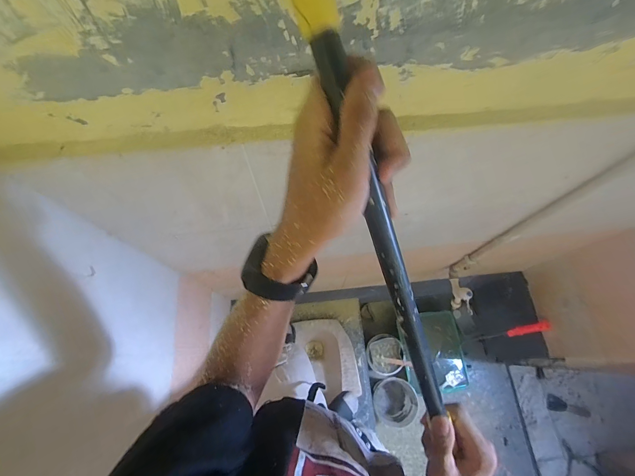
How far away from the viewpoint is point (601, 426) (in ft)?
5.19

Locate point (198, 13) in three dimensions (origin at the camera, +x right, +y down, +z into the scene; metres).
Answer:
(-0.089, -0.168, 0.225)

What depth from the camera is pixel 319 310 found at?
1.56 meters

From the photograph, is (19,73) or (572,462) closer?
(19,73)

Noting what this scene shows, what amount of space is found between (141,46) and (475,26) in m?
0.28

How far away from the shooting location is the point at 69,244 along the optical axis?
43.6 cm

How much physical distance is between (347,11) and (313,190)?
153 millimetres

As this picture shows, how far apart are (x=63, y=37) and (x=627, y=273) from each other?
4.181 ft

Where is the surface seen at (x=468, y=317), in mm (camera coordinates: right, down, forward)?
(906, 477, 1798)

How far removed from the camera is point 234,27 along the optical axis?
237 millimetres

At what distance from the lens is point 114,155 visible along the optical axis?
35.1 cm

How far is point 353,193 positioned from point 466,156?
15.70 inches

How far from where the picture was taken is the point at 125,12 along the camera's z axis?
219mm

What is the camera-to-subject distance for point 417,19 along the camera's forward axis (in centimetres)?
24.4

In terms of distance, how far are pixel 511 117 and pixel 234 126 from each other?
1.102 ft

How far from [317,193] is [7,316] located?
0.40m

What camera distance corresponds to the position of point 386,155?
20.7cm

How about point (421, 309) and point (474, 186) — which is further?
point (421, 309)

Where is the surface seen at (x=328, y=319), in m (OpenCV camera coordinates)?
(0.057, 0.403, 1.483)

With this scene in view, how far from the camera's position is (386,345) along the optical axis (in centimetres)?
153.1

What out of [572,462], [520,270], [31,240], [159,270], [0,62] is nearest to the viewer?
[0,62]

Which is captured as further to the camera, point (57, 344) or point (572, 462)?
point (572, 462)

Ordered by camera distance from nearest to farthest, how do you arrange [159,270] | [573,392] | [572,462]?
[159,270]
[572,462]
[573,392]
